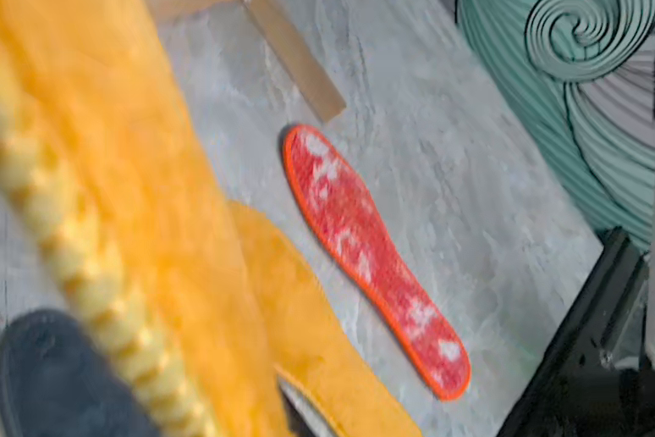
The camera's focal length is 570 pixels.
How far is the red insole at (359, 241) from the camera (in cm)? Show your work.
Actual span ≈ 24.0 cm
Opposite edges: (291, 130), (455, 397)
Span in the image = sqrt((455 - 291)^2 + (397 - 130)^2) = 313 px
Depth = focal length * actual span / span in the image = 570 * 24.0 / 313 = 43.7 cm
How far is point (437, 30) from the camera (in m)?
0.68
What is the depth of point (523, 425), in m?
0.49
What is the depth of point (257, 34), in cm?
50.9
